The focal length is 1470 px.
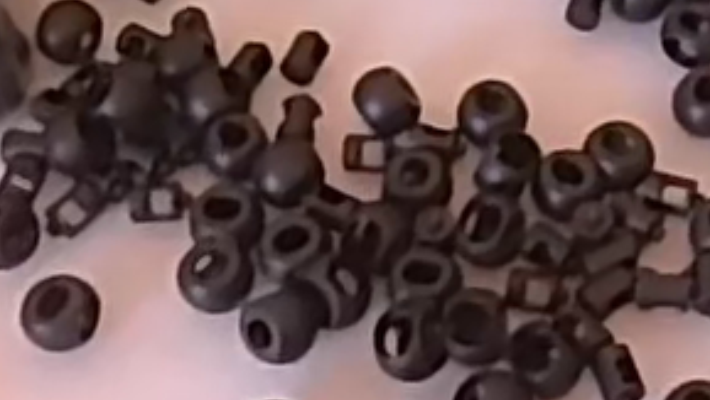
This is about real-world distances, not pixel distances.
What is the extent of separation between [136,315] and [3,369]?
0.032 meters

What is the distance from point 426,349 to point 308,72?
0.094 m

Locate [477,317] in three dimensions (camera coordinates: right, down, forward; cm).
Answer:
(2.8, 2.6, 33.0)

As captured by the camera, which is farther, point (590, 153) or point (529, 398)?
point (590, 153)

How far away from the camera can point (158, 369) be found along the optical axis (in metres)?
0.349

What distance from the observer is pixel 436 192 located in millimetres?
358

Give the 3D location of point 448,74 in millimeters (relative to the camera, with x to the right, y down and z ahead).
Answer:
(24, -33, 387)

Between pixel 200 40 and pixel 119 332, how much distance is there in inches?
3.16

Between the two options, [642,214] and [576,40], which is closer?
[642,214]

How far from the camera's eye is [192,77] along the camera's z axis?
378 millimetres

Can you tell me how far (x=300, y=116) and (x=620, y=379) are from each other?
110 mm

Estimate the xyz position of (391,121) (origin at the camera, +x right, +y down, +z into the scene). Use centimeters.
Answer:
(0.9, -2.0, 37.0)

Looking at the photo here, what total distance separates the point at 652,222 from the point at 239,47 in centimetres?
12.1

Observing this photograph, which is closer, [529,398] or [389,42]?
[529,398]

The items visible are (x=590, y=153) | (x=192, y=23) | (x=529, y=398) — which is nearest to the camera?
(x=529, y=398)

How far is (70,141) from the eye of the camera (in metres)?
0.376

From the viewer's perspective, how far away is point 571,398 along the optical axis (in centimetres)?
32.6

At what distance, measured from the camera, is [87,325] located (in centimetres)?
35.4

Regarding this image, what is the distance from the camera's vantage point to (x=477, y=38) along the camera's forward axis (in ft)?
1.291

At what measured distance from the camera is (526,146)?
1.179 ft

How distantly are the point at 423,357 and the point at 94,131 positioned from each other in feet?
0.341

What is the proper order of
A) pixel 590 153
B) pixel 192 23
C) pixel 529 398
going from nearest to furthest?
1. pixel 529 398
2. pixel 590 153
3. pixel 192 23

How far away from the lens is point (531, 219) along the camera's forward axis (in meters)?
0.352
